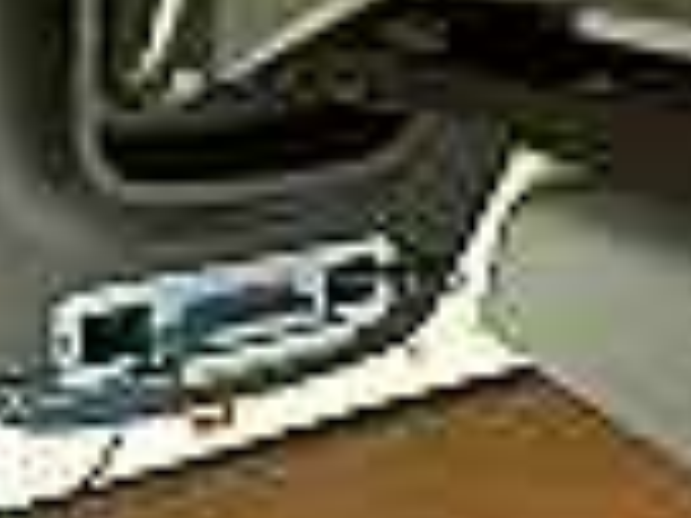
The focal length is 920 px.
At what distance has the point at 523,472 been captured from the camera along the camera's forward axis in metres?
1.42

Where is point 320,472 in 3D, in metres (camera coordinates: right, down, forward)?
(-0.034, 0.265, 1.156)

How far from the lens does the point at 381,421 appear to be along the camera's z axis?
1.20m

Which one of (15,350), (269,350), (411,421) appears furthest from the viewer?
(411,421)

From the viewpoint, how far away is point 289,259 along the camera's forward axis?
53.2 cm

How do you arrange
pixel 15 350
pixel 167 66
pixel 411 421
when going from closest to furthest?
pixel 167 66, pixel 15 350, pixel 411 421

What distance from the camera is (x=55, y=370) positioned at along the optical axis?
452 millimetres

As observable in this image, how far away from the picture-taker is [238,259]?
20.11 inches

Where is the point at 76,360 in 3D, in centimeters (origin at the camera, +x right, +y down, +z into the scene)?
(-13.6, 5.2, 45.4)

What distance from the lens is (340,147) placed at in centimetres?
52.2

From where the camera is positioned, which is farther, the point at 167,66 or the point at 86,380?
the point at 86,380

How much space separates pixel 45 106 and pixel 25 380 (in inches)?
5.55

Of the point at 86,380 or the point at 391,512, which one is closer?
the point at 86,380

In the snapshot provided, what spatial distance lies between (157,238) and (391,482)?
2.778ft

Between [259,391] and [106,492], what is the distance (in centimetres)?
50.6

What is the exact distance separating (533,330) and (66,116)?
0.85 metres

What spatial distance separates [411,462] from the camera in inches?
49.42

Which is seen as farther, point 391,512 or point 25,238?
point 391,512

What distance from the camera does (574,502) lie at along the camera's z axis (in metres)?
1.53

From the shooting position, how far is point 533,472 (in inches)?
56.45

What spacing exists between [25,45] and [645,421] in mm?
858

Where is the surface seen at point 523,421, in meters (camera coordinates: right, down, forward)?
(0.243, 0.230, 1.375)

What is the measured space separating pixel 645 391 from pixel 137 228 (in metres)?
0.75
